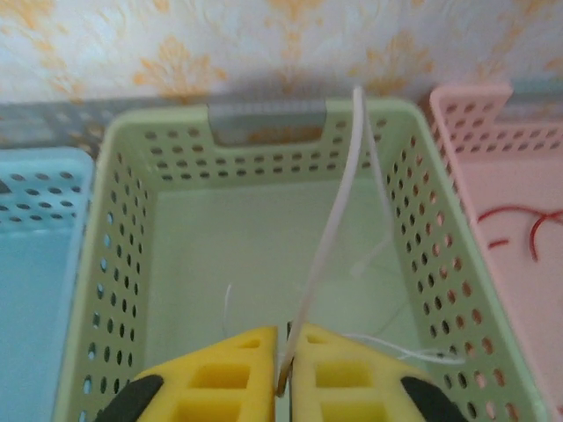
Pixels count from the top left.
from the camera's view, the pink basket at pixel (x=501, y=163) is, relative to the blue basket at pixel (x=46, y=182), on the right.
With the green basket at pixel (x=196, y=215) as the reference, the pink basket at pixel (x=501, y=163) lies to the right in the picture.
